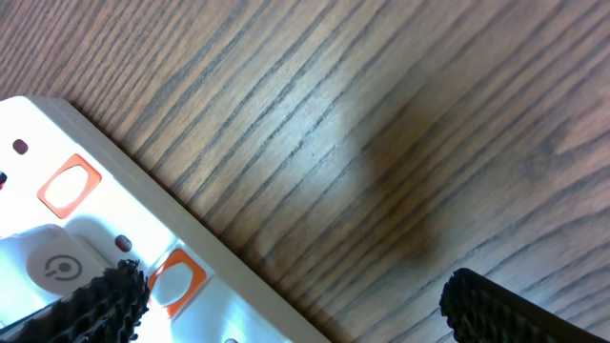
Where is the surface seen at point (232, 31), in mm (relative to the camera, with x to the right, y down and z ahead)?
(-27, -54, 120)

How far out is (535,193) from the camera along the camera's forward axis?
0.107 metres

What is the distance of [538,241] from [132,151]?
164mm

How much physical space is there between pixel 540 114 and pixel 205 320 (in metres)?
0.137

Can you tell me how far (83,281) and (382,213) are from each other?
101mm

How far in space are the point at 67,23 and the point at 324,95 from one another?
4.64 inches

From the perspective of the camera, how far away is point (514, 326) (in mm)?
69

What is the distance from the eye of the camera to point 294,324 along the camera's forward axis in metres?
0.120

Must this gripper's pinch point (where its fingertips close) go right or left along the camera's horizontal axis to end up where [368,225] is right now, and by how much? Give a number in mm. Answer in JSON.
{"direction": "right", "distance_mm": 26}

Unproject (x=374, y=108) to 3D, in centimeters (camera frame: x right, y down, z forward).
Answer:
(2.6, -2.3, 11.4)

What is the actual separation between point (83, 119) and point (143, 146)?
3.0cm

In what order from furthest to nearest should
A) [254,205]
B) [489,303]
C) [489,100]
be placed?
[254,205] > [489,100] > [489,303]

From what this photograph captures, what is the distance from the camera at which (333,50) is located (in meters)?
0.114

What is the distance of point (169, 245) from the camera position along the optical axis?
0.114 meters

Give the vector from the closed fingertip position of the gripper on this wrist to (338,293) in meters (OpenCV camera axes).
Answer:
(0.015, 0.015, 0.030)

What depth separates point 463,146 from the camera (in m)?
0.110

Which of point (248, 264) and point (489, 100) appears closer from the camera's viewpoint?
point (489, 100)

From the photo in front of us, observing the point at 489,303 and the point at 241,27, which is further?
the point at 241,27

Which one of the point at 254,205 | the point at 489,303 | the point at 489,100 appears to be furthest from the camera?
the point at 254,205

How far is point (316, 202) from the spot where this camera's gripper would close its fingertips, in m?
0.036

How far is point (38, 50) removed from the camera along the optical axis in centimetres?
13.8

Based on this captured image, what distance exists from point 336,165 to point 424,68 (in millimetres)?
47

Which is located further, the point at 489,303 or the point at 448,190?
the point at 448,190

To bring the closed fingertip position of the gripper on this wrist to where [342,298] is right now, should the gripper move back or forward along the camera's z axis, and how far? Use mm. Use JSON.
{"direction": "forward", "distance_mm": 30}

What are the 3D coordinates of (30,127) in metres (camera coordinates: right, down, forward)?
(-0.104, -0.017, 0.118)

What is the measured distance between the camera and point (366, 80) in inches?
4.45

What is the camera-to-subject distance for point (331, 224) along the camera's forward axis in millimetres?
122
